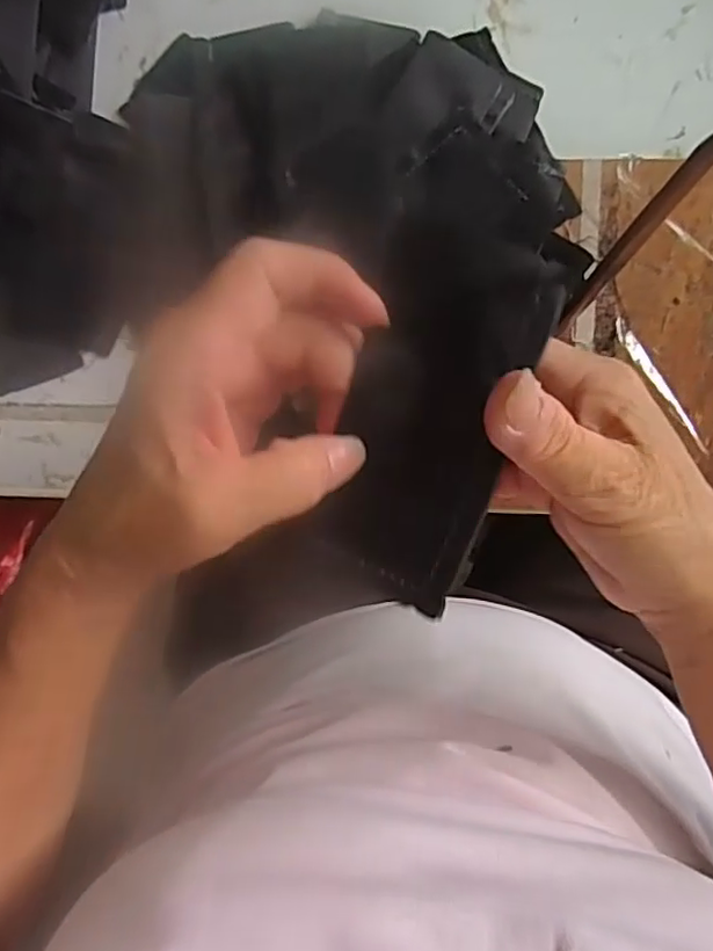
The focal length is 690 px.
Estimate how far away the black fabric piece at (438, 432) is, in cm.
21.1
